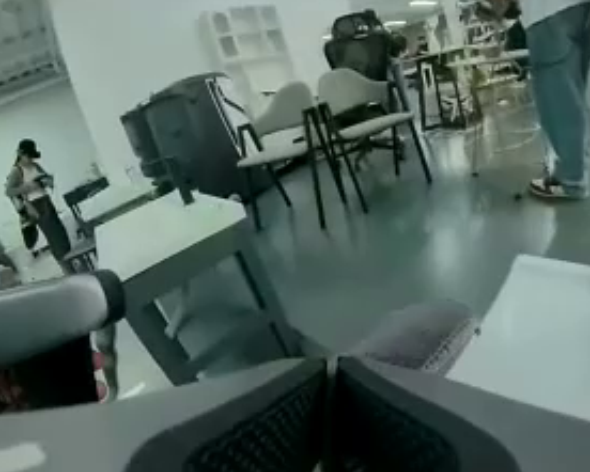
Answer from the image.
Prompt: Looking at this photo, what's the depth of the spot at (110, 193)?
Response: 2.13 m

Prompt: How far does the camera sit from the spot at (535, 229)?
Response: 1.10 m

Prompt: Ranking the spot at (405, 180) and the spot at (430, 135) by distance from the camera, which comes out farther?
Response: the spot at (430, 135)

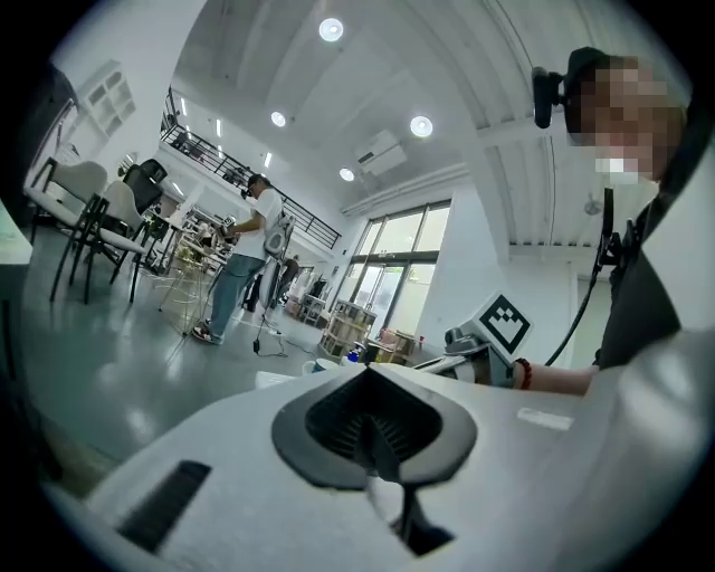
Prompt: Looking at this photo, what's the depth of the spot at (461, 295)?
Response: 2.61 m

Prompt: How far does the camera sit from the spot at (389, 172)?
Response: 5.00 m

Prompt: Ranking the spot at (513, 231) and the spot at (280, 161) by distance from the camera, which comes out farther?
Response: the spot at (280, 161)

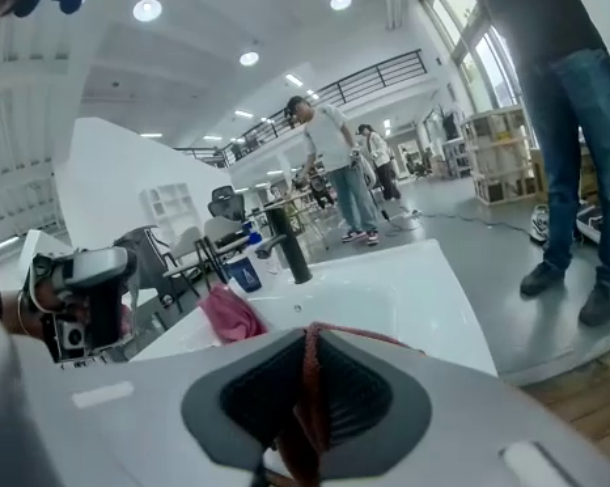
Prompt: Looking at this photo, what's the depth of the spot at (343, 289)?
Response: 0.37 m

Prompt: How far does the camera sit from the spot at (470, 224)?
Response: 1.36 m

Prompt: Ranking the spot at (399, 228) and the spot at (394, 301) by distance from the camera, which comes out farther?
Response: the spot at (399, 228)

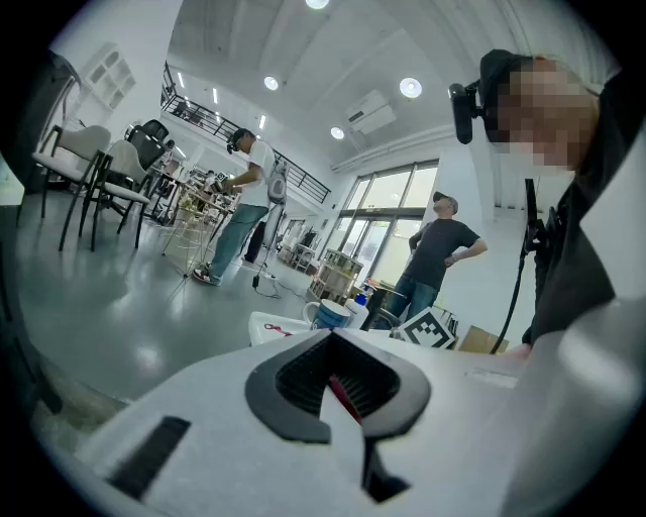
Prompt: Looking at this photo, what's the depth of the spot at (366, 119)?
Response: 3.70 m

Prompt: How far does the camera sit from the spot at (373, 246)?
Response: 4.01 m

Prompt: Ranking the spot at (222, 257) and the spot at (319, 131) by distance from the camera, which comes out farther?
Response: the spot at (319, 131)

